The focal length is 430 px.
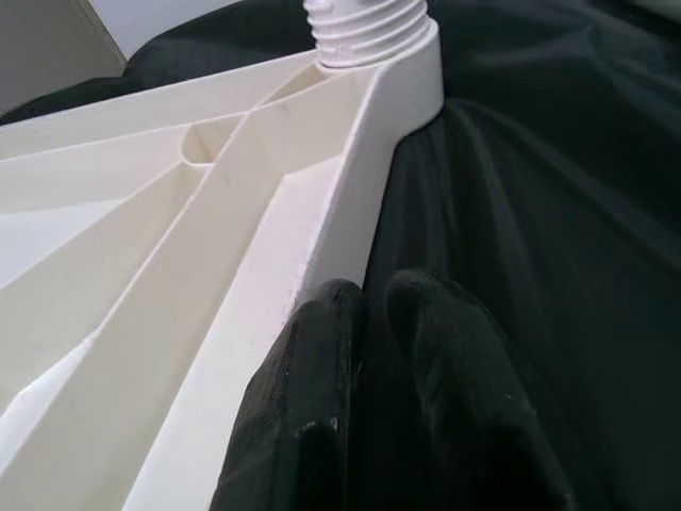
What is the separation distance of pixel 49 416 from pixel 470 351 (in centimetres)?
11.2

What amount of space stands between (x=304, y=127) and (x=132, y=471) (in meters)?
0.14

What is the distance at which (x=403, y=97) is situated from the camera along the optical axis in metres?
0.19

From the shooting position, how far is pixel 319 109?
0.19m

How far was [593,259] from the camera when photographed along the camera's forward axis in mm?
122

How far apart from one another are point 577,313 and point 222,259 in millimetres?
123

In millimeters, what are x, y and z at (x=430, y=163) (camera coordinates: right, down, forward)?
(39, -37, 186)

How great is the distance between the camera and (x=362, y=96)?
18.3 cm

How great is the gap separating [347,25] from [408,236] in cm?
9.4

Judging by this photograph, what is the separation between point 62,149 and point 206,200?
124 mm

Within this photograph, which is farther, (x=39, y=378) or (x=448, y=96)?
(x=448, y=96)

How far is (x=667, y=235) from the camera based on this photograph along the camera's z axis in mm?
118

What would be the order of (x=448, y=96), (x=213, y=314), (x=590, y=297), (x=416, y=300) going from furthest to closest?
(x=448, y=96)
(x=213, y=314)
(x=590, y=297)
(x=416, y=300)

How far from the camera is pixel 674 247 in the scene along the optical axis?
115 millimetres

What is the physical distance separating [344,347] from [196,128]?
18.1 cm

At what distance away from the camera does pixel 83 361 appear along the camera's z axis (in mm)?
126

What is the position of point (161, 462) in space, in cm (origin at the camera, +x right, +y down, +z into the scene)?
(-5.1, 6.0, 12.1)

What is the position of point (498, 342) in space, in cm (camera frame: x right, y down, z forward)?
(2.5, 1.5, 6.7)

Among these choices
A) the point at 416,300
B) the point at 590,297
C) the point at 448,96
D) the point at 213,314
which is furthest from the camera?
the point at 448,96

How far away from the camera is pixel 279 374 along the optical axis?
0.211ft

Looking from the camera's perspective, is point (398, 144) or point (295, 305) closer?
point (295, 305)

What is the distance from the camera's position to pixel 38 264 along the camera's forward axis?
15.3 cm

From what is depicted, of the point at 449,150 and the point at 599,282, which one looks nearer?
the point at 599,282
